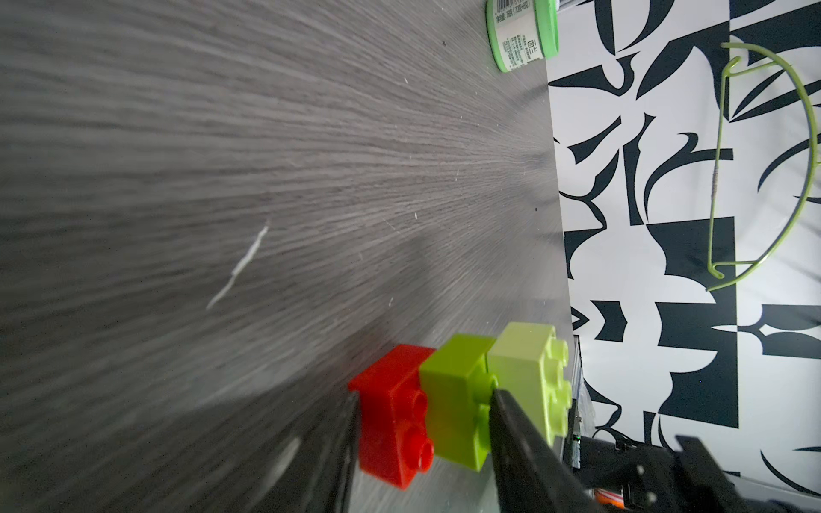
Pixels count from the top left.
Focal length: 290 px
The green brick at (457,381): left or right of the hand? right
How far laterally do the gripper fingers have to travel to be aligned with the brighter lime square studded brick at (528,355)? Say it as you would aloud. right by four centimetres
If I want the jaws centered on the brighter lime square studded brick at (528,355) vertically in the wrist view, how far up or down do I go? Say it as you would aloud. up by two centimetres
